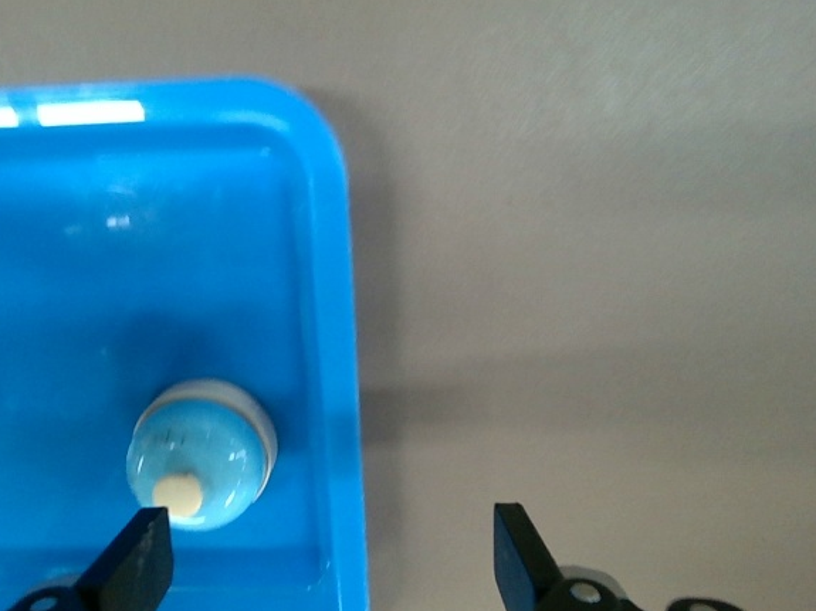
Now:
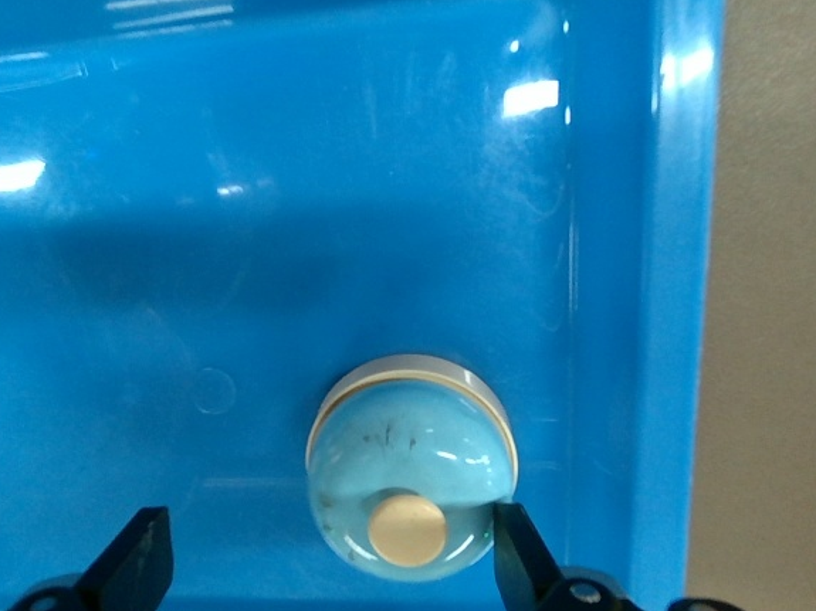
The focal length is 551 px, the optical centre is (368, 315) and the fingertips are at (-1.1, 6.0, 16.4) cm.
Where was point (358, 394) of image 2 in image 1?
[158, 408]
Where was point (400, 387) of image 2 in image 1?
[184, 404]
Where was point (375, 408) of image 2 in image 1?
[164, 419]
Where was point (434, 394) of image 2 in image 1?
[204, 408]
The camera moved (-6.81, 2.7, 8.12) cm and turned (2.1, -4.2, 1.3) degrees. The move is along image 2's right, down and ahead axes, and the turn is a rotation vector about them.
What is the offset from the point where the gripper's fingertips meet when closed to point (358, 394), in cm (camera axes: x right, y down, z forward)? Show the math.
Match in image 1: (158, 408)
Lens distortion: small
Without the rotation = (158, 408) rotated by (-2.1, 4.2, -1.3) degrees = (204, 431)
Disparity in x = 204 - 358 = -154 px
Pixels from centre = 204 - 368 = -164 px
Depth = (focal length · move right - pixels from centre · move ahead) / disparity = (551 · (-6.81) - (-164) · 8.12) / (-154) = (-3752.31 - (-1331.68)) / (-154) = -2420.63 / (-154) = 15.7 cm
Right of the camera = (x - centre x) · depth / focal length = (358 - 368) · 15.7 / 551 = -0.3 cm
Down from the camera = (y - centre y) · depth / focal length = (394 - 315) · 15.7 / 551 = 2.3 cm
From the fingertips = (right, down, depth) - fingertips = (-0.3, 2.3, 15.7) - (-1.1, 6.0, 16.4) = (0.8, -3.7, -0.7) cm
Would the fingertips close on that exact spot? no
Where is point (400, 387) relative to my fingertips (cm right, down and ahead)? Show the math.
Match in image 1: (184, 404)
Lens distortion: small
Without the rotation = (184, 404) rotated by (-2.1, 4.2, -1.3) degrees = (229, 426)
Disparity in x = 229 - 400 = -171 px
Pixels from centre = 229 - 368 = -139 px
Depth = (focal length · move right - pixels from centre · move ahead) / disparity = (551 · (-6.81) - (-139) · 8.12) / (-171) = (-3752.31 - (-1128.68)) / (-171) = -2623.63 / (-171) = 15.3 cm
Right of the camera = (x - centre x) · depth / focal length = (400 - 368) · 15.3 / 551 = 0.9 cm
Down from the camera = (y - centre y) · depth / focal length = (387 - 315) · 15.3 / 551 = 2.0 cm
From the fingertips = (right, down, depth) - fingertips = (0.9, 2.0, 15.3) - (-1.1, 6.0, 16.4) = (2.0, -4.0, -1.1) cm
Would the fingertips close on that exact spot? no
